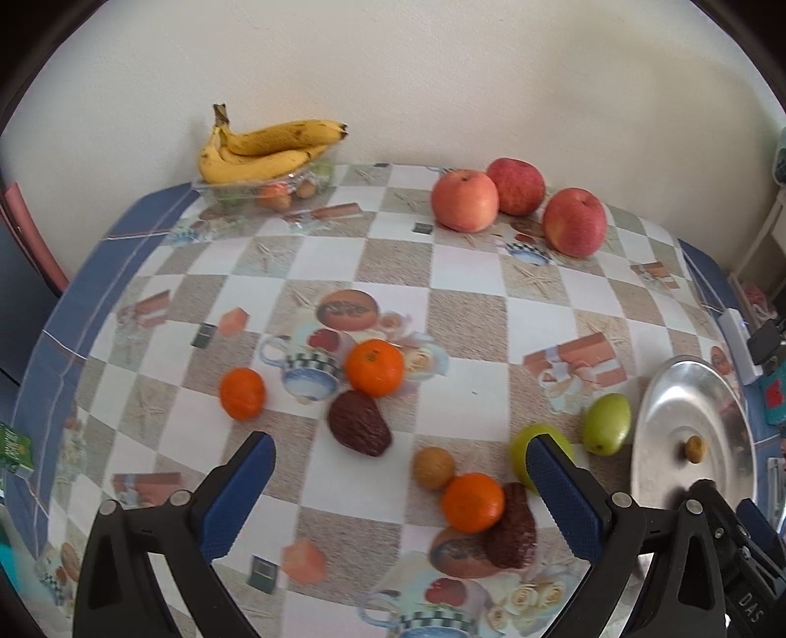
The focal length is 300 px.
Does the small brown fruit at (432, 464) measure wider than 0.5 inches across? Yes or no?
yes
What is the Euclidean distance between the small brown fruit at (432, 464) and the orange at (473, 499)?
Going straight from the small brown fruit at (432, 464) to the orange at (473, 499) covers 1.3 inches.
